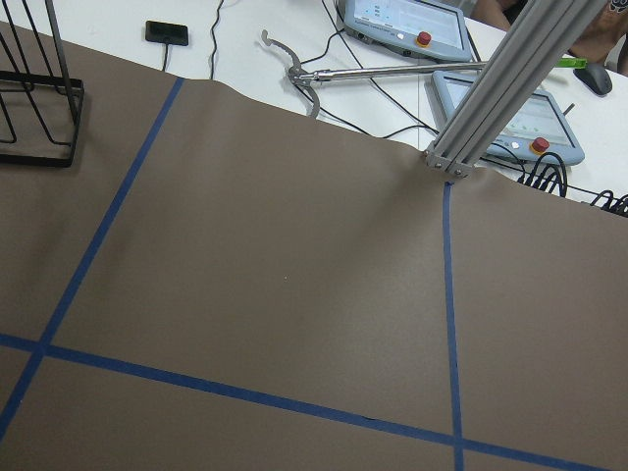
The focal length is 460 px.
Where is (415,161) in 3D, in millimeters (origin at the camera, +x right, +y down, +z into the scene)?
(147, -110, 661)

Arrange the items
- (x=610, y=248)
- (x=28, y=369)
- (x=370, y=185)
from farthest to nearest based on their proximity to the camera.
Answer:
1. (x=610, y=248)
2. (x=370, y=185)
3. (x=28, y=369)

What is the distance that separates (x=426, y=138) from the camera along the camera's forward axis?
2.858 feet

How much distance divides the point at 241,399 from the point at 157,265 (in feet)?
0.531

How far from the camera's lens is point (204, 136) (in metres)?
0.582

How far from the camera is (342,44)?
0.972 meters

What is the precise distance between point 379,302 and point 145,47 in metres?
0.624

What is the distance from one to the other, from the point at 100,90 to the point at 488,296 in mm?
552

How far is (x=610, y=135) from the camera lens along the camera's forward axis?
1.049m

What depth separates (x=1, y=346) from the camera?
0.392m

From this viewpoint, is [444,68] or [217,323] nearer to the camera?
[217,323]

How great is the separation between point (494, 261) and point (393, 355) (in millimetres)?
210

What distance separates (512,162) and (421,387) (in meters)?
0.571

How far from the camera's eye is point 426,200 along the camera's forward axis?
0.623 m

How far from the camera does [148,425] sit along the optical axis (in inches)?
15.33

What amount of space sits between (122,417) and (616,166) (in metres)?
1.059

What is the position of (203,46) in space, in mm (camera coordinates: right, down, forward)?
(-205, -355, 847)

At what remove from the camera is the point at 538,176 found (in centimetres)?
85.0

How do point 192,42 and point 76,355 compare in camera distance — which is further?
point 192,42

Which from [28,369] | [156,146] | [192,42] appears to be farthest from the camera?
[192,42]

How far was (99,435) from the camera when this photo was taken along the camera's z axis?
0.376m

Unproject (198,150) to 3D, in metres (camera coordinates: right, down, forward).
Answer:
(-0.144, -0.108, 0.568)

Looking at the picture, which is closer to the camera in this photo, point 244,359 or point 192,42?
point 244,359
